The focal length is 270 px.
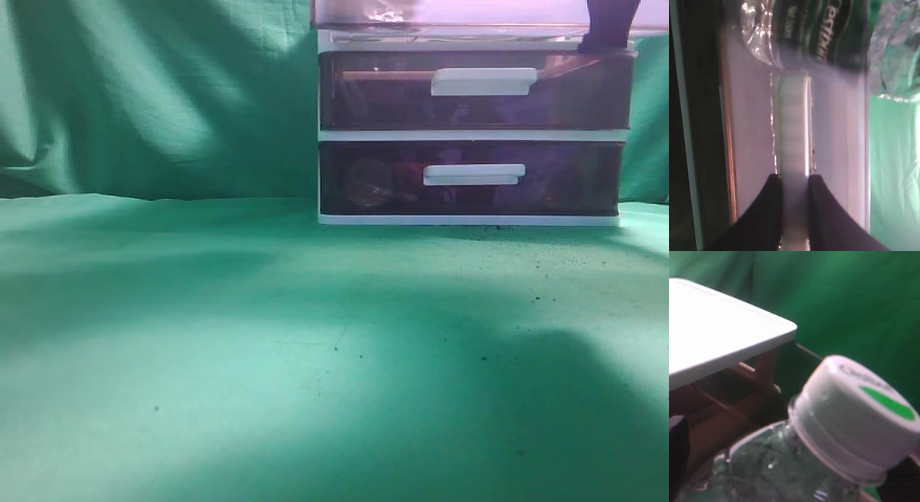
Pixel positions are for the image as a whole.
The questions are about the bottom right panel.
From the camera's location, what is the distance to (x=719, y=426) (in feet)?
0.95

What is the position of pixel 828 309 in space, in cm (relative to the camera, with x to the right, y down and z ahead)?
(6.3, -12.6, 50.7)

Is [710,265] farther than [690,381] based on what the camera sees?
Yes

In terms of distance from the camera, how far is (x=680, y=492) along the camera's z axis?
0.11 metres

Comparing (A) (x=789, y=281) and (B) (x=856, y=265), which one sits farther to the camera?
(A) (x=789, y=281)

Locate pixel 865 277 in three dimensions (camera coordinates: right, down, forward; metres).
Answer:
(0.117, -0.165, 0.458)

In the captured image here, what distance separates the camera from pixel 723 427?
0.29 meters

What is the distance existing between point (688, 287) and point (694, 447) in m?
0.29

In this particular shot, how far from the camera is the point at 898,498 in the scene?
0.10m

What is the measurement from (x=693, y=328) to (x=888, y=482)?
0.817 feet

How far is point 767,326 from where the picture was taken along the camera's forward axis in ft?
1.13

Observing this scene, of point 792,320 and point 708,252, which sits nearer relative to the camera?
point 708,252

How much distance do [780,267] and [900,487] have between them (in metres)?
0.50

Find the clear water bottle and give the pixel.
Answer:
[857, 414]

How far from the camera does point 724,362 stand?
0.25m

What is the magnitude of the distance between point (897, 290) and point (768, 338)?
0.25m

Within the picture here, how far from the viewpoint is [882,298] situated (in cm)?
45.8

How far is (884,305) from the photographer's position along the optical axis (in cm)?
46.0
